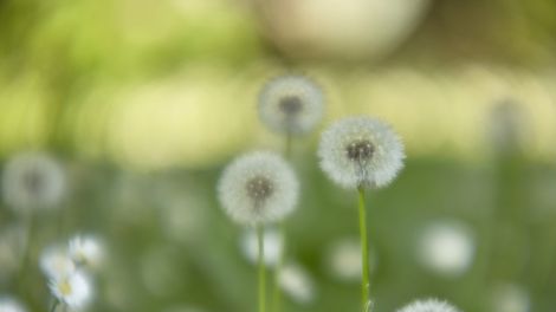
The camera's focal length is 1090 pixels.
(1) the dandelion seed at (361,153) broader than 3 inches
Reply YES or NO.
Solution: NO
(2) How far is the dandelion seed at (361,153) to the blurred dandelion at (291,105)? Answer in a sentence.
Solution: The distance is about 4.3 inches.
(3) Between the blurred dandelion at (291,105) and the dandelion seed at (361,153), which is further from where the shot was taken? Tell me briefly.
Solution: The blurred dandelion, I'd say.
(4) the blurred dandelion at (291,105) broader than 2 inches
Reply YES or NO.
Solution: NO
